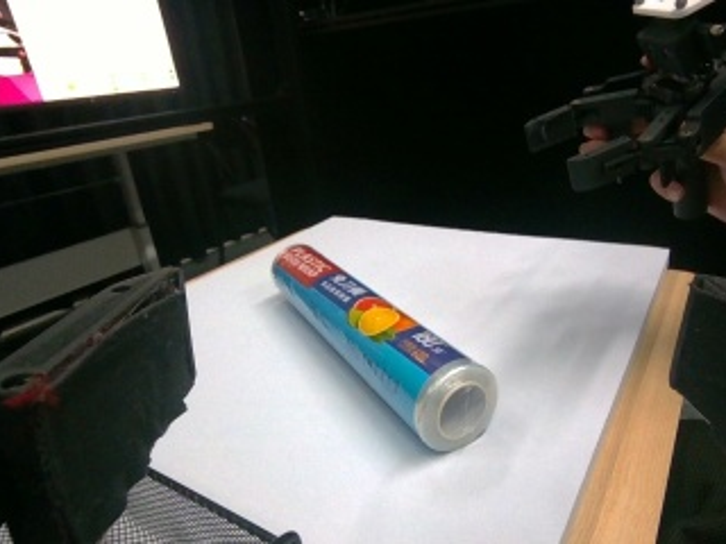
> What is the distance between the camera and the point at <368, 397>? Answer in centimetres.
The camera is 37.7 centimetres from the point at <368, 397>.
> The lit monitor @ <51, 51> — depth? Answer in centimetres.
About 169.9 centimetres.
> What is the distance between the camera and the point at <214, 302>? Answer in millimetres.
Maybe 576 millimetres.
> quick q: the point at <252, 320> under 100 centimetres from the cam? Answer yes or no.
Yes.
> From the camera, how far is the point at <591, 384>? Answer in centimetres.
Depth: 35.8 centimetres.
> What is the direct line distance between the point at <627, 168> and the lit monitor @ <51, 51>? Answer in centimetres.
197.2 centimetres or so.
